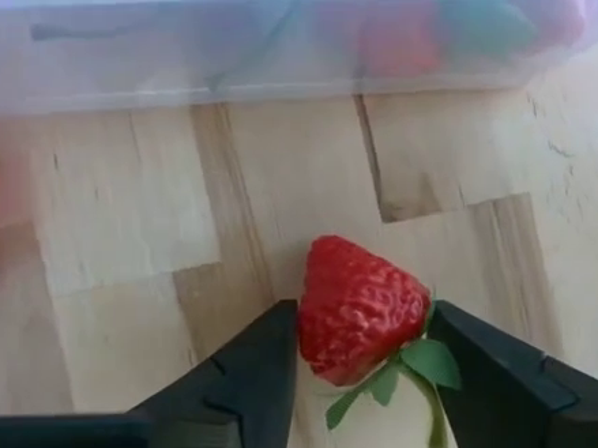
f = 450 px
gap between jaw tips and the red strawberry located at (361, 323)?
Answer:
0.5in
